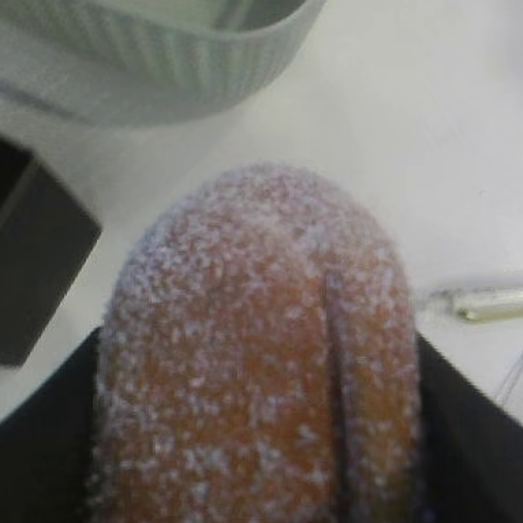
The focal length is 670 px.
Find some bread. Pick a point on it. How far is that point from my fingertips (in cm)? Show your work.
Where the fingertips would meet: pixel (255, 375), depth ≈ 12.0 cm
Bread: pixel (258, 377), depth ≈ 8.5 cm
Forward = object depth − fingertip depth = 8.5 − 12.0 = -3.5 cm
Right of the fingertips ≈ 0.0 cm
Down from the fingertips ≈ -0.9 cm
Total distance = √(forward² + right² + down²) = √((-3.5)² + 0.0² + (-0.9)²) = 3.6 cm
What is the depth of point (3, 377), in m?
0.282
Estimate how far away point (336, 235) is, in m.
0.102
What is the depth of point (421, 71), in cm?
32.5
